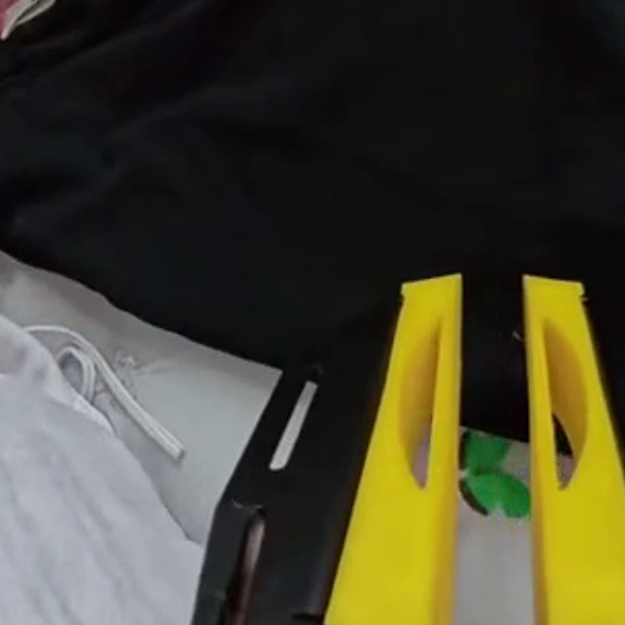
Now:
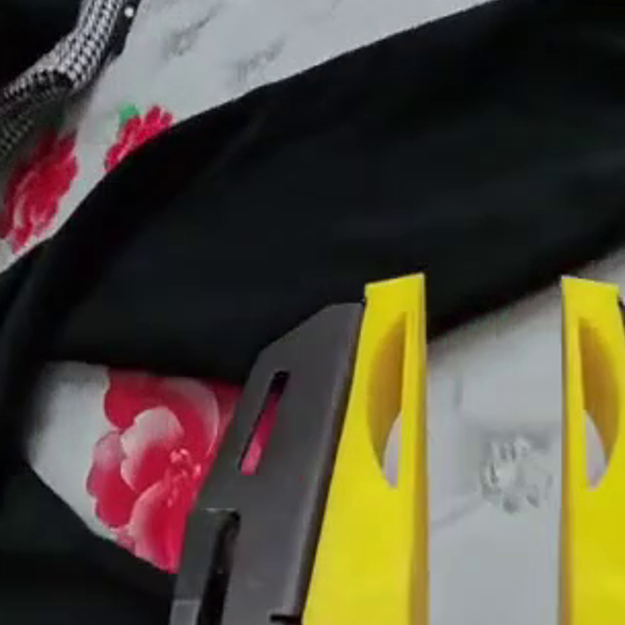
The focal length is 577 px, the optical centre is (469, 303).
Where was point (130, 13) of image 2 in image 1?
out of view
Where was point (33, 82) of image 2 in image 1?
out of view
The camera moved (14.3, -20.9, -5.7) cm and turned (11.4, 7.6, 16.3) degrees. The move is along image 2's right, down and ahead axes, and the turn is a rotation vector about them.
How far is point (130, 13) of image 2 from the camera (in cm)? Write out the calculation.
In image 1: out of view, so can't triangulate
Depth ~ 47.2 cm
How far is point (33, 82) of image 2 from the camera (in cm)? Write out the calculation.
In image 1: out of view, so can't triangulate
Depth ~ 41.0 cm
